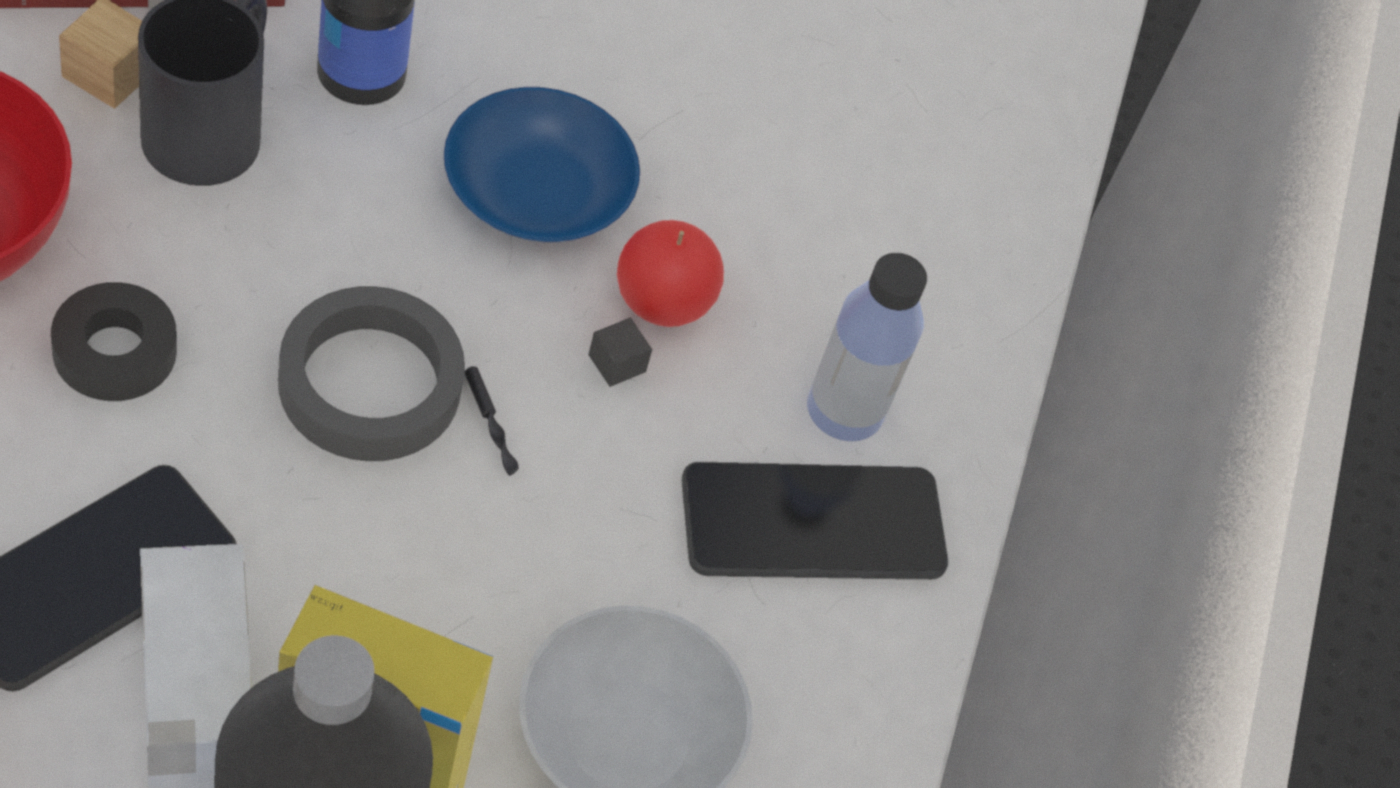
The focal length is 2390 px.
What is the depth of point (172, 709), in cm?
114.1
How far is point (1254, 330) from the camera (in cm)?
134.4
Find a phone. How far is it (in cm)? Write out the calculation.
Pixel: (813, 521)
Edge pixels: (685, 518), (942, 522)
Size in pixels = √((942 − 685)² + (522 − 518)²) = 257 px
Real size ≈ 14.8 cm
Distance = focal length × real size / size in pixels = 2390 × 14.8 / 257 = 137.6 cm
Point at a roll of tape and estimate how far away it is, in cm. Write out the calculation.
Pixel: (379, 316)
Edge pixels: (278, 374), (463, 374)
Size in pixels = 463 − 278 = 185 px
Real size ≈ 10.2 cm
Distance = focal length × real size / size in pixels = 2390 × 10.2 / 185 = 131.8 cm
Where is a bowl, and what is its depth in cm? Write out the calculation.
Pixel: (635, 703)
Edge pixels: (519, 696), (748, 696)
Size in pixels = 748 − 519 = 229 px
Real size ≈ 12.0 cm
Distance = focal length × real size / size in pixels = 2390 × 12.0 / 229 = 125.2 cm
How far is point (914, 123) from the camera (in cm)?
153.7
